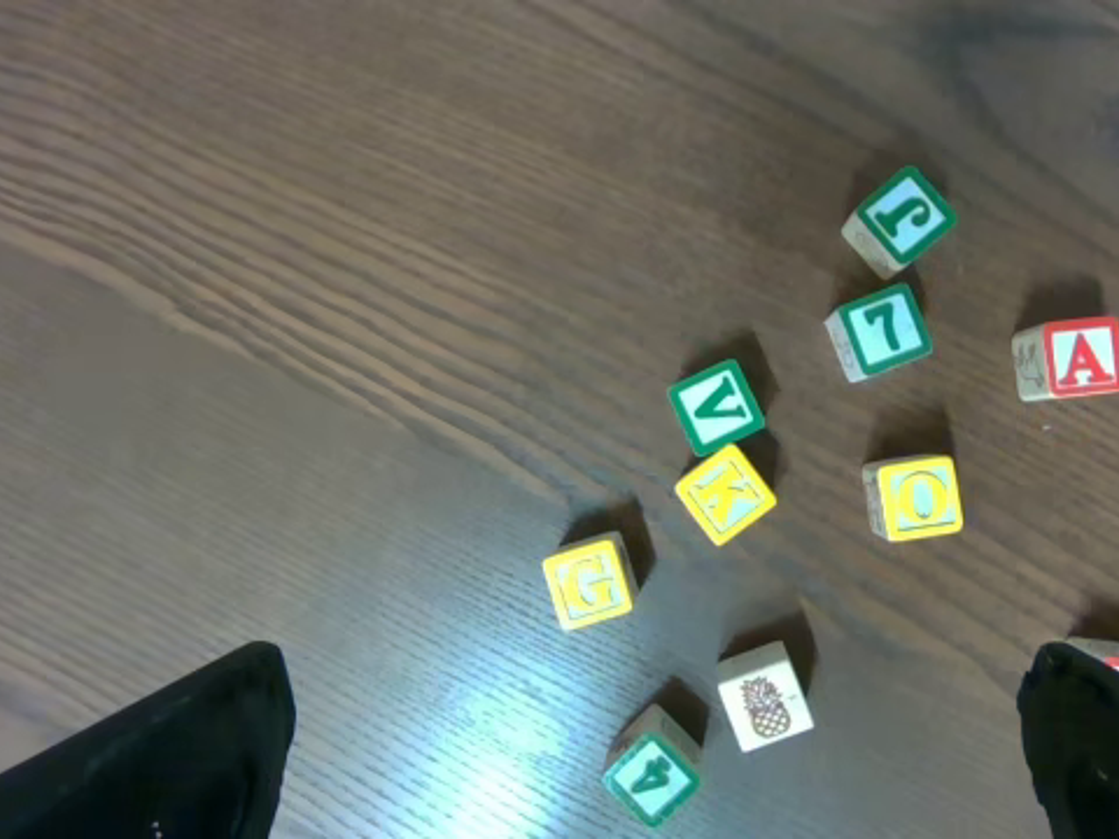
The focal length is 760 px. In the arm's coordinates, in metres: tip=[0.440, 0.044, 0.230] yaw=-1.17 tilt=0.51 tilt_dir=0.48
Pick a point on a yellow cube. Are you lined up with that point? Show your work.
Yellow cube: pixel (728, 499)
Where the gripper would land: (667, 525)
Gap right in the image ~ 0.024 m
Gap up in the image ~ 0.013 m
Image right, in the arm's axes = (cos(yaw), sin(yaw)) = (cos(-1.17), sin(-1.17)) = (0.390, -0.921)
Image up, in the arm's axes = (-sin(yaw), cos(yaw)) = (0.921, 0.390)
Move = gap right * image right + gap up * image up = 0.024 * (0.390, -0.921) + 0.013 * (0.921, 0.390) = (0.021, -0.017) m
Goal = tip + move = (0.440, 0.044) + (0.021, -0.017) = (0.461, 0.027) m
Length of the move = sqrt(0.021**2 + (-0.017)**2) = 0.027 m
Lined up (within 0.02 m)? 0.027 >= 0.02, so no
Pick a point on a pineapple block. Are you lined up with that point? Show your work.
Pineapple block: pixel (761, 688)
Where the gripper would land: (667, 525)
Gap right in the image ~ 0.037 m
Gap up in the image ~ -0.060 m
Image right, in the arm's axes = (cos(yaw), sin(yaw)) = (cos(-1.17), sin(-1.17)) = (0.390, -0.921)
Image up, in the arm's axes = (-sin(yaw), cos(yaw)) = (0.921, 0.390)
Move = gap right * image right + gap up * image up = 0.037 * (0.390, -0.921) + (-0.060) * (0.921, 0.390) = (-0.041, -0.057) m
Goal = tip + move = (0.440, 0.044) + (-0.041, -0.057) = (0.399, -0.013) m
Length of the move = sqrt((-0.041)**2 + (-0.057)**2) = 0.070 m
Lined up (within 0.02 m)? 0.070 >= 0.02, so no
